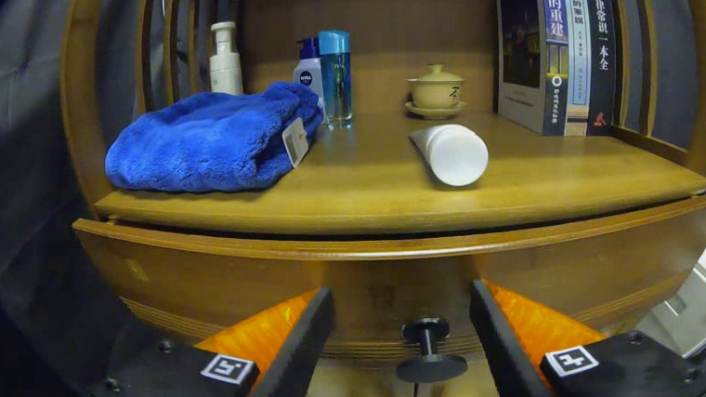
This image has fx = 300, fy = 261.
The distance between the lens and the white tube at [451, 152] is 179mm.
A grasp on the white tube at [451, 152] requires a jaw opening of about 38mm.
The distance from the camera to the blue towel at [210, 139] is 167mm.
The direct distance between the countertop at [391, 197] and the blue towel at [210, 139] works out to 123mm.
